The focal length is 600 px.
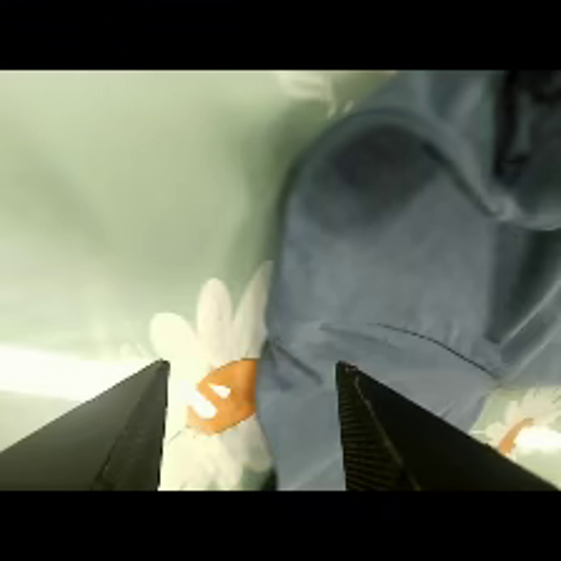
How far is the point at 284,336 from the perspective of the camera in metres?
0.239

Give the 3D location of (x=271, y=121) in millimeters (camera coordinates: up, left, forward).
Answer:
(53, -3, 189)

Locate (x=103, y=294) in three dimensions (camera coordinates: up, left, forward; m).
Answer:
(-0.001, 0.049, 0.186)

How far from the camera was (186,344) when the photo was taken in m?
0.218

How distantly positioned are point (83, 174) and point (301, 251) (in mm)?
87

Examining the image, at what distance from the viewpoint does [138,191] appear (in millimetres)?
178

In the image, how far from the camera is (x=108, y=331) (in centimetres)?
19.4

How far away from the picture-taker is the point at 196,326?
218 mm

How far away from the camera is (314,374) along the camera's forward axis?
26.3 centimetres

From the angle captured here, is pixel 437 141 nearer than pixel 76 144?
No

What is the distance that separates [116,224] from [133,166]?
18mm

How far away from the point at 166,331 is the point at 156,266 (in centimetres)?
2.8

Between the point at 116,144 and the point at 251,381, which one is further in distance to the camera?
the point at 251,381

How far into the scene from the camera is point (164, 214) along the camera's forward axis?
0.186 metres

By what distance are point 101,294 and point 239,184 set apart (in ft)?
0.188

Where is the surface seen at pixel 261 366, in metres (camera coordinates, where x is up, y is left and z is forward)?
(-0.031, 0.000, 0.243)

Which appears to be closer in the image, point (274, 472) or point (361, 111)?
point (361, 111)

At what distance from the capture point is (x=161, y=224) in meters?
0.188

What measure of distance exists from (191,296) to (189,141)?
0.057 metres

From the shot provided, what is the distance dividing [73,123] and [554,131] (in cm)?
20.4

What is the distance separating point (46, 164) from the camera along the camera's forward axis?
0.159m
